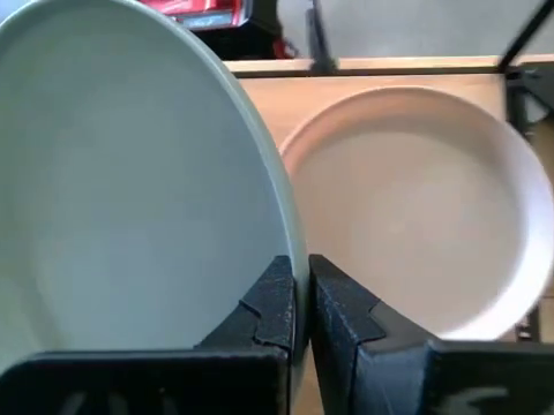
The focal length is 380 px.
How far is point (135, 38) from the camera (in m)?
0.124
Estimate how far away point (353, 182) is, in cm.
28.0
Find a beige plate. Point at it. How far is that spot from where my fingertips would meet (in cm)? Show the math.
Where the fingertips would meet: pixel (301, 272), depth ≈ 10.9 cm
Beige plate: pixel (431, 208), depth ≈ 26.5 cm
Ahead = object depth − fingertip depth = 26.5 − 10.9 = 15.6 cm
Right of the fingertips ≈ 10.7 cm
Down from the fingertips ≈ -1.9 cm
Distance = √(ahead² + right² + down²) = √(15.6² + 10.7² + (-1.9)²) = 19.0 cm
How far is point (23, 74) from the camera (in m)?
0.149
